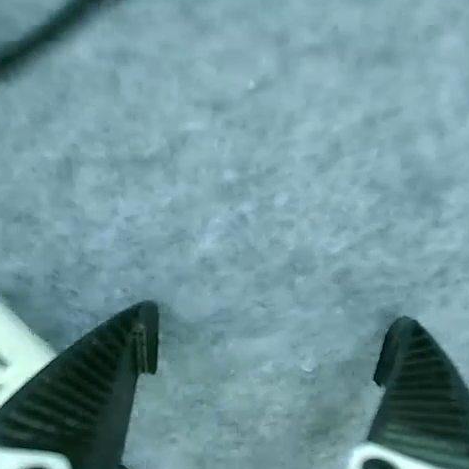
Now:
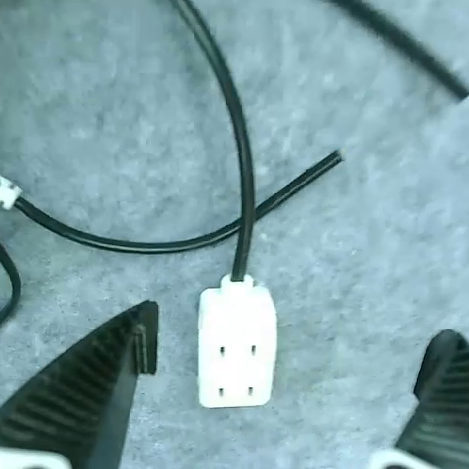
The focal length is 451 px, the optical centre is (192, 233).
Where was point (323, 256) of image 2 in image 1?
[163, 134]
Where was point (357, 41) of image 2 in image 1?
out of view
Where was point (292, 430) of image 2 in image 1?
[160, 438]
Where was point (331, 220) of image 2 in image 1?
[166, 65]
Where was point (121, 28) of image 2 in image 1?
out of view
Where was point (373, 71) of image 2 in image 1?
out of view
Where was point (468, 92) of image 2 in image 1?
out of view
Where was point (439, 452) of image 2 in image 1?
on the gripper
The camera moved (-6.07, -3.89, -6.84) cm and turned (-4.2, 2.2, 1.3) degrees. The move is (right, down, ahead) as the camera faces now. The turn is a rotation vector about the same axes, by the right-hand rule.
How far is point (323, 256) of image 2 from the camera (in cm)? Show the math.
Same point in image 1: (163, 134)
Lens distortion: small
Corrected for the turn = (163, 134) rotated by (4.2, -2.2, -1.3) degrees = (142, 99)
Parallax in x = 142 - 323 = -181 px
Pixels from centre = 142 - 192 = -50 px
Depth = (focal length * move right - pixels from centre * move ahead) / parallax = (451 * (-6.07) - (-50) * (-6.84)) / (-181) = (-2737.57 - 342) / (-181) = -3079.57 / (-181) = 17.0 cm
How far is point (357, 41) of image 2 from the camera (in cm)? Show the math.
Same point in image 1: out of view, so can't triangulate
Depth ≈ 13.6 cm
